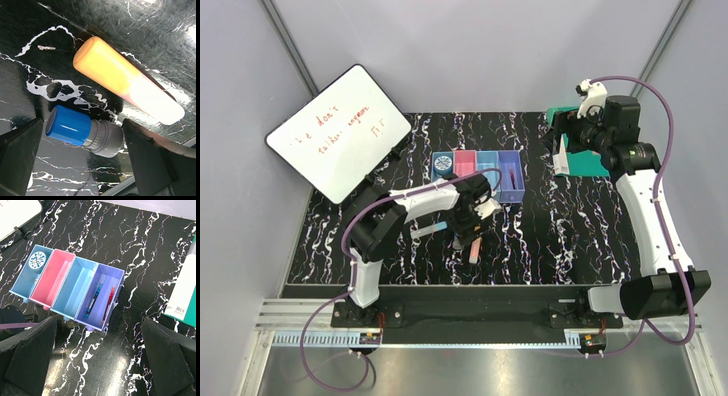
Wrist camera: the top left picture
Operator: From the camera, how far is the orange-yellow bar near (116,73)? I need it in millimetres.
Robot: The range from the camera to the orange-yellow bar near (116,73) is 102 millimetres.
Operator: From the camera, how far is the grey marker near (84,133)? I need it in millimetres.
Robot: The range from the camera to the grey marker near (84,133) is 128 millimetres.
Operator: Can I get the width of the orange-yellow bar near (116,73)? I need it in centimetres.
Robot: Side to side, the width of the orange-yellow bar near (116,73) is about 2.2 centimetres.
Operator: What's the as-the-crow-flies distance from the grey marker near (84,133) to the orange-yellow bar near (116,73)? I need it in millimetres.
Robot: The direct distance between the grey marker near (84,133) and the orange-yellow bar near (116,73) works out to 55 millimetres.
